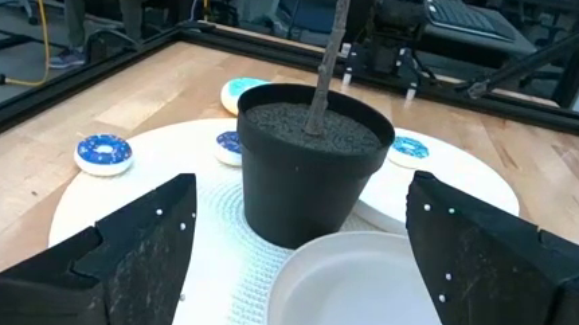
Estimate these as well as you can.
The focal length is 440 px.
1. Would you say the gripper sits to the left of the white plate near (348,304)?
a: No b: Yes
b
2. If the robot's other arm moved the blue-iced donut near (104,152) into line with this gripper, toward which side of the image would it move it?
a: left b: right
b
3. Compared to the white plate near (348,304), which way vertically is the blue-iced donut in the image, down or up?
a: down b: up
b
